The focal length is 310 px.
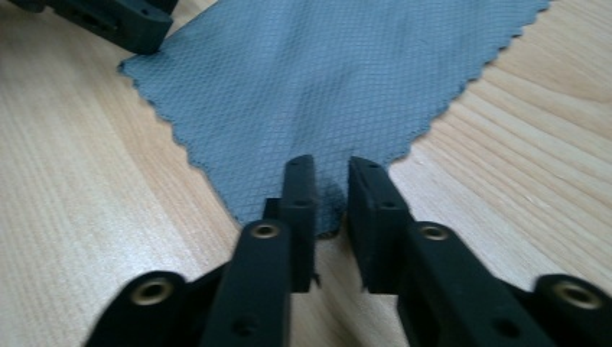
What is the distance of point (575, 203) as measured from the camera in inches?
4.39

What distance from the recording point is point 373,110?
0.13 meters

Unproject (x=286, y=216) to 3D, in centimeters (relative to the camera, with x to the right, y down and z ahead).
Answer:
(-0.4, 1.0, 7.1)

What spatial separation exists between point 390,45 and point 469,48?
37 millimetres

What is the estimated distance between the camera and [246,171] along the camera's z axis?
0.12 metres

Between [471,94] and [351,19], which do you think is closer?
[471,94]

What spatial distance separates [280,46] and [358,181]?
0.10 m

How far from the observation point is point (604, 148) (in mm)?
122

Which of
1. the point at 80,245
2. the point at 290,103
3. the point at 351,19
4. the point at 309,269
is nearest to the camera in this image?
the point at 309,269

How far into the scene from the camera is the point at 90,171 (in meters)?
0.12

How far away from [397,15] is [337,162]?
10.0 cm

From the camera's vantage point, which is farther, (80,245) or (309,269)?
(80,245)

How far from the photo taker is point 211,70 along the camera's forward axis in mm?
146

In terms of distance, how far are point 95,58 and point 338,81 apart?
0.387 ft

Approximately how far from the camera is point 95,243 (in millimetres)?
108

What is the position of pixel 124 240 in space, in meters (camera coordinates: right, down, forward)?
(-0.063, 0.024, 0.109)

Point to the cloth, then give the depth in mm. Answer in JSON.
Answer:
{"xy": [325, 80], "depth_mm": 141}

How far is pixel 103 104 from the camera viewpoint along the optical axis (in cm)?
13.8
